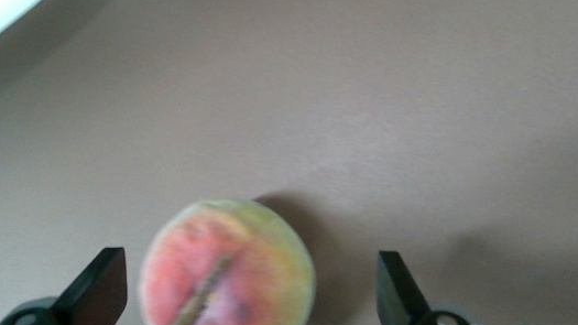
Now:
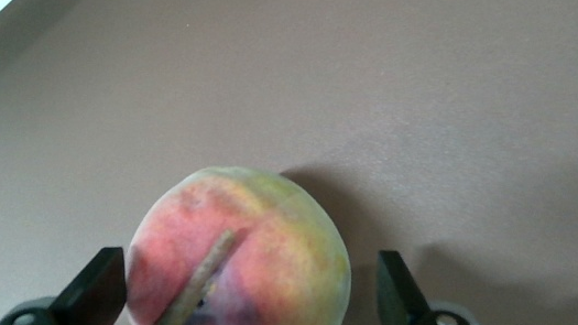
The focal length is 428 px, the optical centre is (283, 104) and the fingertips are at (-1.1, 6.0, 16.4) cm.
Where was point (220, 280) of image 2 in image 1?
[219, 290]
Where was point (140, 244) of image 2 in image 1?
[154, 264]
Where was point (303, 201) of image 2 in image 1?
[278, 225]
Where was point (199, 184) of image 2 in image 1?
[199, 217]
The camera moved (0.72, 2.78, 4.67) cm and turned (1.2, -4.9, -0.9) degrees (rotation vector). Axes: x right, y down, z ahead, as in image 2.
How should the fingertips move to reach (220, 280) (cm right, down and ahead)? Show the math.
In image 1: (219, 290)
Lens distortion: small
With the camera's turn undone = (219, 290) rotated by (-1.2, 4.9, 0.9) degrees = (253, 298)
Shift in x = 253 - 220 = 33 px
Pixels from centre = 253 - 283 = -30 px
Depth = (focal length · move right - pixels from centre · move ahead) / shift = (428 · 0.72 - (-30) · 4.67) / 33 = (308.16 - (-140.1)) / 33 = 448.26 / 33 = 13.6 cm
Right of the camera = (x - centre x) · depth / focal length = (220 - 283) · 13.6 / 428 = -2.0 cm
Down from the camera = (y - centre y) · depth / focal length = (280 - 104) · 13.6 / 428 = 5.6 cm
Offset = (right, down, depth) - fingertips = (-2.0, 5.6, 13.6) - (-1.1, 6.0, 16.4) = (-0.9, -0.4, -2.8) cm
Between the fingers? maybe
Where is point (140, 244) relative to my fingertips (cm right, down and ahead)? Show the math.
In image 1: (154, 264)
Lens distortion: small
With the camera's turn undone = (154, 264) rotated by (-1.2, 4.9, 0.9) degrees = (190, 269)
Shift in x = 190 - 140 = 50 px
Pixels from centre = 190 - 283 = -93 px
Depth = (focal length · move right - pixels from centre · move ahead) / shift = (428 · 0.72 - (-93) · 4.67) / 50 = (308.16 - (-434.31)) / 50 = 742.47 / 50 = 14.8 cm
Right of the camera = (x - centre x) · depth / focal length = (140 - 283) · 14.8 / 428 = -4.9 cm
Down from the camera = (y - centre y) · depth / focal length = (244 - 104) · 14.8 / 428 = 4.8 cm
Offset = (right, down, depth) - fingertips = (-4.9, 4.8, 14.8) - (-1.1, 6.0, 16.4) = (-3.8, -1.2, -1.6) cm
Between the fingers? maybe
